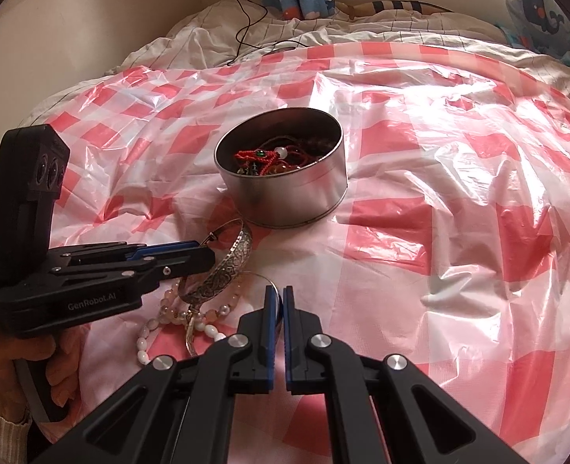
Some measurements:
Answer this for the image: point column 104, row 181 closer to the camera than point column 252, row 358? No.
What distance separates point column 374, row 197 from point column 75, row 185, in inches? 14.8 inches.
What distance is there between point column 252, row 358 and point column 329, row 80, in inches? 13.3 inches.
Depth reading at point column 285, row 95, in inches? 11.0 inches.
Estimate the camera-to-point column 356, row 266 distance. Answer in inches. 5.3 inches.
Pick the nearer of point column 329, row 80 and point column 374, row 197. Point column 374, row 197.
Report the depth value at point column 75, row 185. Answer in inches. 9.6 inches.
